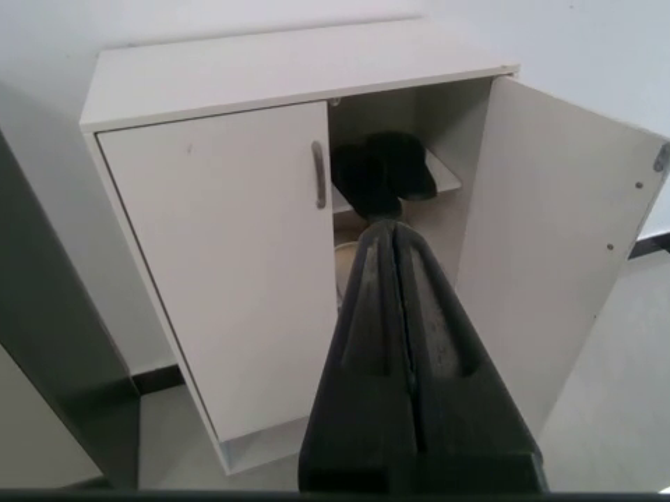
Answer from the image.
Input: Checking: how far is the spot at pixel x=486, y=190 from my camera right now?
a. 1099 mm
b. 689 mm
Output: b
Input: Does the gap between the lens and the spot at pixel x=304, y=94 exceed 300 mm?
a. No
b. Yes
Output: b
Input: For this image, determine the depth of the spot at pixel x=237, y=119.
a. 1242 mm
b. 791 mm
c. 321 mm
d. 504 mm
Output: d
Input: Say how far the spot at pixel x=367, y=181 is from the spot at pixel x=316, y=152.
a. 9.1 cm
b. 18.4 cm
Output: b
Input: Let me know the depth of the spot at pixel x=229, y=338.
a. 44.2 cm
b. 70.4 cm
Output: b
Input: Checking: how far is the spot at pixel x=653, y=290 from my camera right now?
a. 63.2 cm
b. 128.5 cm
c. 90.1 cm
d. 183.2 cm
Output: b
